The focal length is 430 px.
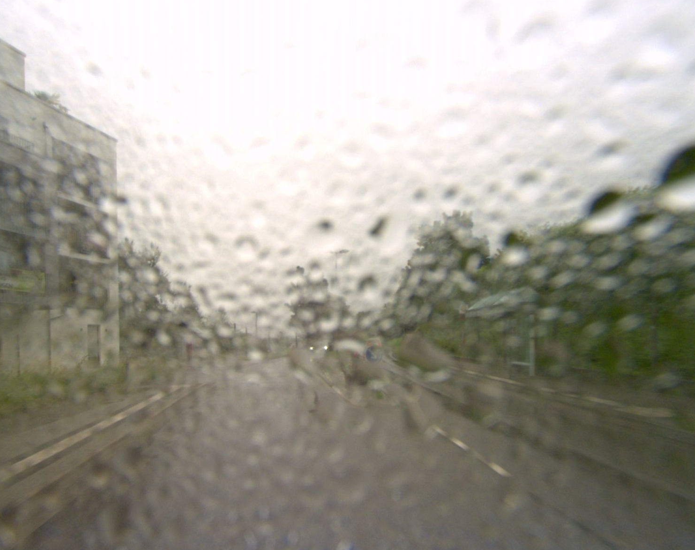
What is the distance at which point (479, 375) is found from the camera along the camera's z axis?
17.4m

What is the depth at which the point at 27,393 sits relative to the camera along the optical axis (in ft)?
30.6

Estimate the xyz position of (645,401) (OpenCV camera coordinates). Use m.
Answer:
(6.43, 2.91, 10.73)

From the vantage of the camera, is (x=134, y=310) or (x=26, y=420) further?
(x=134, y=310)

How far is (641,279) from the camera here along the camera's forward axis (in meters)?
15.5

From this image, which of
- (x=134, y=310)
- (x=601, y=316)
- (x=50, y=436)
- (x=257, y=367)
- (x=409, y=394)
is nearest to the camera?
(x=50, y=436)

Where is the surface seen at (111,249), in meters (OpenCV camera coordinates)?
(-13.50, -1.56, 22.68)

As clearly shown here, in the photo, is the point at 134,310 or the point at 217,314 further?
the point at 217,314

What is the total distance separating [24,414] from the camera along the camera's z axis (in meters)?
8.50

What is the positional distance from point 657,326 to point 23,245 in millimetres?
22790

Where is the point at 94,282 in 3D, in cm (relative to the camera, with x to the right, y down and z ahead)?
(-1480, 27, 2274)

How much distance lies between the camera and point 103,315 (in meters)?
21.6

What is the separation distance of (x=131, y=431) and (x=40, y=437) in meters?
1.67

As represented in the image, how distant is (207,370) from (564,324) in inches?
675

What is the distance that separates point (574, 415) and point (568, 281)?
10353 millimetres

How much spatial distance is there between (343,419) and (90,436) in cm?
478

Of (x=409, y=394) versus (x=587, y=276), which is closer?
(x=409, y=394)

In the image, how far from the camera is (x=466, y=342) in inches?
1079

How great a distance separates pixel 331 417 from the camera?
8.59 m

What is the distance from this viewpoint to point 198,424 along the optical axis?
806 cm

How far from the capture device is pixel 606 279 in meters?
17.1

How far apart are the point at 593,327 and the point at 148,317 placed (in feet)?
98.3

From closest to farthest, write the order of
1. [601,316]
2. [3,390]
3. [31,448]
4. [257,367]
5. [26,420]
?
[31,448] < [26,420] < [3,390] < [601,316] < [257,367]
